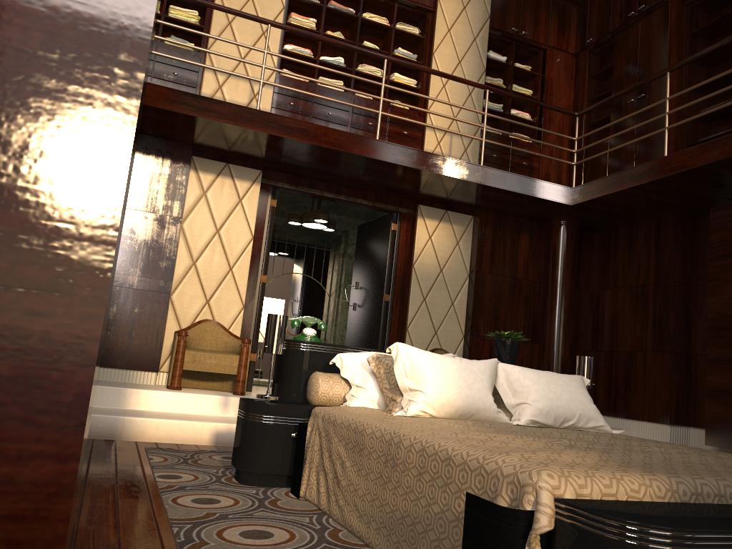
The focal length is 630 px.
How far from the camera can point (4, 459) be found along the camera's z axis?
22.2 inches

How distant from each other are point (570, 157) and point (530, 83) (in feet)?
3.09

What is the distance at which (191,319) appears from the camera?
200 inches

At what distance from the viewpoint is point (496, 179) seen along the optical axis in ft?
17.7

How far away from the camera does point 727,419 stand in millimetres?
4481

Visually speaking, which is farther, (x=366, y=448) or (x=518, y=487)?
(x=366, y=448)

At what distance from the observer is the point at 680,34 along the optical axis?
5.77 meters

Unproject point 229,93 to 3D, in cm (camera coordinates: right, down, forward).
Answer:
(-116, -154, 538)

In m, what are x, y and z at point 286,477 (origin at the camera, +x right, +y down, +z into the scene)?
(-0.35, 0.89, 2.78)

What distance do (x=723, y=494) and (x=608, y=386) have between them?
480cm

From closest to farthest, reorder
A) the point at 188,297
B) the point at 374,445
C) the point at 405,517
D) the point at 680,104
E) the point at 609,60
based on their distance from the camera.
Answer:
the point at 405,517
the point at 374,445
the point at 188,297
the point at 680,104
the point at 609,60

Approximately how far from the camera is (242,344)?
4716 mm

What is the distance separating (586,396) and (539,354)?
3234 millimetres

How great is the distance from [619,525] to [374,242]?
17.1 feet

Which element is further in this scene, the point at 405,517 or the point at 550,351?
the point at 550,351

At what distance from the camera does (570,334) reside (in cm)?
585

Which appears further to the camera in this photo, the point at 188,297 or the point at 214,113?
the point at 188,297

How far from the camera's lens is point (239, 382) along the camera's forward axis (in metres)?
4.66

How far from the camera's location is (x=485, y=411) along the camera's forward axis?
2582 mm

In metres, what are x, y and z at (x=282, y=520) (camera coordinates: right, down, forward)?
(-0.29, 0.85, 2.19)

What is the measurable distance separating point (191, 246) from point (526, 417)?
3349 millimetres

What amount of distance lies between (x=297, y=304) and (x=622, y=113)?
400 centimetres

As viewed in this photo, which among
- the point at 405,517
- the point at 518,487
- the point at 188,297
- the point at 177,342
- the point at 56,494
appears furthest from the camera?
the point at 188,297
